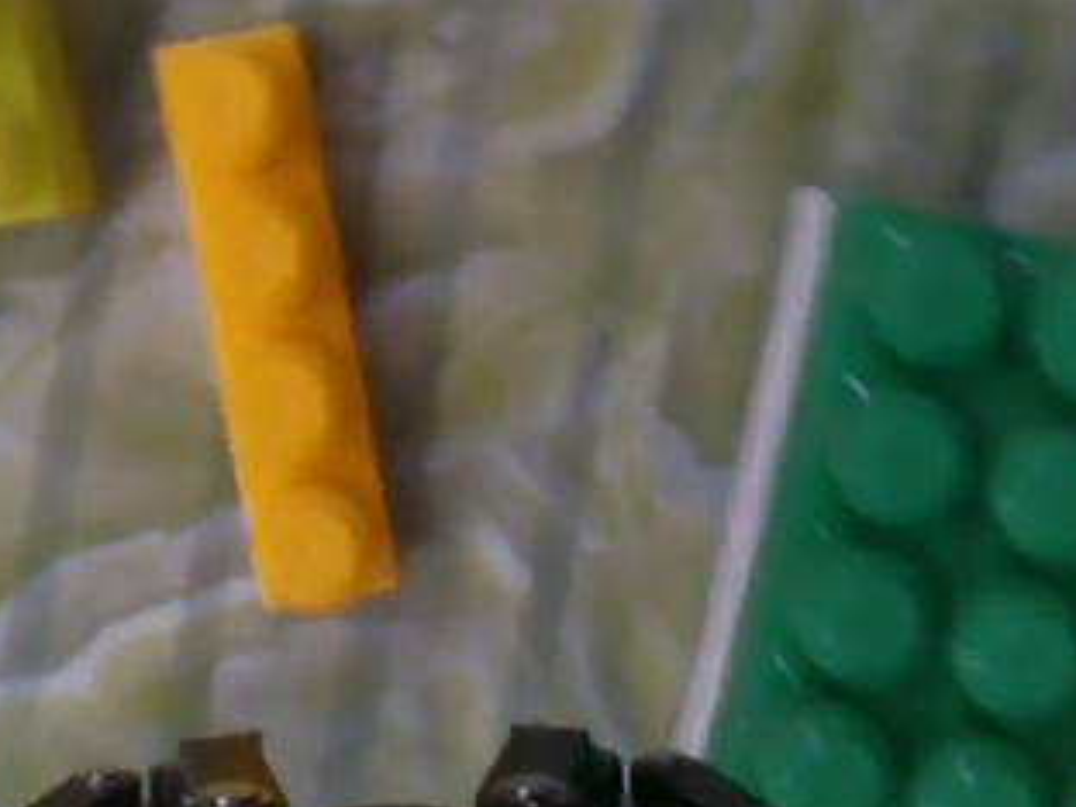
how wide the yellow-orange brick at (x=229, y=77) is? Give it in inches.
Approximately 1.2 inches.
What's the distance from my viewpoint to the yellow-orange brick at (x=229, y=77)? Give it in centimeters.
Maybe 32.4 centimeters.
